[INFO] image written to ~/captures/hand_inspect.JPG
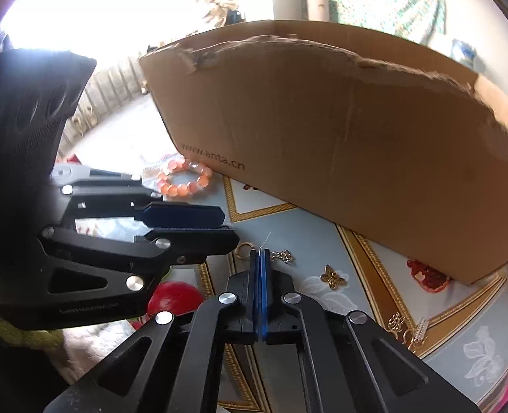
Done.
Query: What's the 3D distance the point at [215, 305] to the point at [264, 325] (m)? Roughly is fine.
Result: 0.02 m
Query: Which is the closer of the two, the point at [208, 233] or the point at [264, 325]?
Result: the point at [264, 325]
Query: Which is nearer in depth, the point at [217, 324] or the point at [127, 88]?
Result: the point at [217, 324]
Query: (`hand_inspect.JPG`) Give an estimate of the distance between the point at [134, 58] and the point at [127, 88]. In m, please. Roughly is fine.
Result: 0.35 m
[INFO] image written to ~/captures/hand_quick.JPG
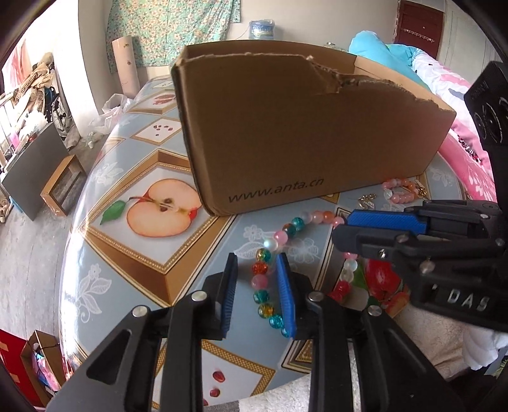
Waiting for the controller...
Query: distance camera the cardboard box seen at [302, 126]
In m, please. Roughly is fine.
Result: 0.10 m
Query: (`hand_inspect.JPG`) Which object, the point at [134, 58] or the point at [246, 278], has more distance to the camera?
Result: the point at [134, 58]
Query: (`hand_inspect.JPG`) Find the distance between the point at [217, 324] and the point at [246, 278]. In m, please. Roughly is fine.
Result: 0.03 m
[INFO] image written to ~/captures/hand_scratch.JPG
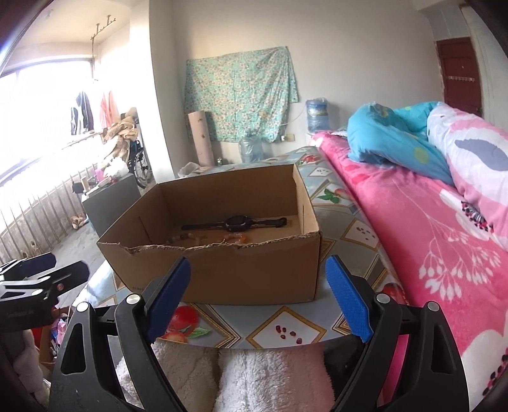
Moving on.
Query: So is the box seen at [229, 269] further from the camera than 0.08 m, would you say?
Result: yes
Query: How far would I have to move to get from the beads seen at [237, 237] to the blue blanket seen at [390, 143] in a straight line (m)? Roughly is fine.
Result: 0.47 m
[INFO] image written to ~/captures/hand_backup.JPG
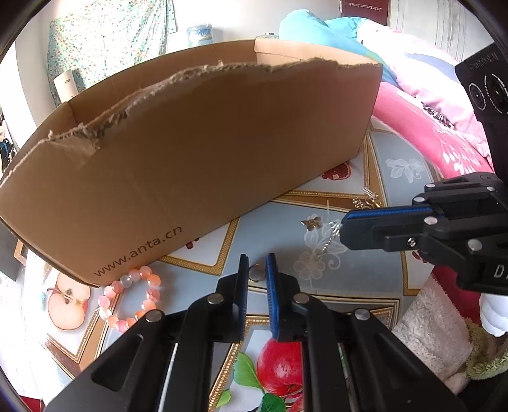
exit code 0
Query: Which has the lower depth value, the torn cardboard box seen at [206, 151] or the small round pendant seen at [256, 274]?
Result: the torn cardboard box
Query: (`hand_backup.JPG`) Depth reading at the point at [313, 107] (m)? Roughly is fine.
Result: 0.12 m
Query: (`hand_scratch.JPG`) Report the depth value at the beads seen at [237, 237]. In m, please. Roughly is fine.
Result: 0.36 m
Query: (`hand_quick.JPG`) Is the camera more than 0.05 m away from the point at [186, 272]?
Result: yes
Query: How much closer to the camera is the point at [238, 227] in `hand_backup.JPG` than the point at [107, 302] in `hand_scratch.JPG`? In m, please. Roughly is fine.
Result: 0.10 m
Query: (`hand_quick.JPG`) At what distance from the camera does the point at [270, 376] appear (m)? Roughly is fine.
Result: 0.09 m
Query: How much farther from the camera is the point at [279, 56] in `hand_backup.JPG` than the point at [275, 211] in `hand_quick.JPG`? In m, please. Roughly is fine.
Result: 0.06 m
